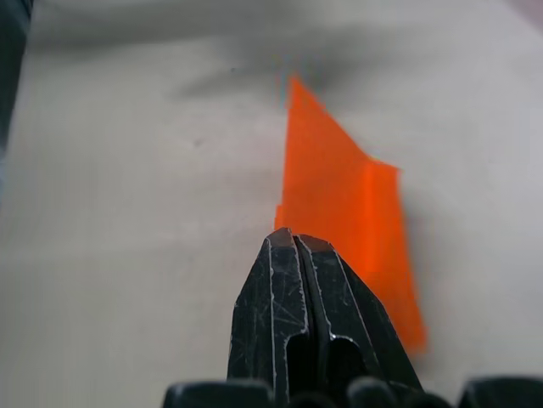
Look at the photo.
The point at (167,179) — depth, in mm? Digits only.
176
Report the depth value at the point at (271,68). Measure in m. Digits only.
0.214
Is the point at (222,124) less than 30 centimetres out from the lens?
Yep.
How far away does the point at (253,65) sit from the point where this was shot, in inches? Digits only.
8.6
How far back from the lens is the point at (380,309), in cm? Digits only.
6.6
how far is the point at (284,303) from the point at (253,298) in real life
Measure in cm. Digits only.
0.7
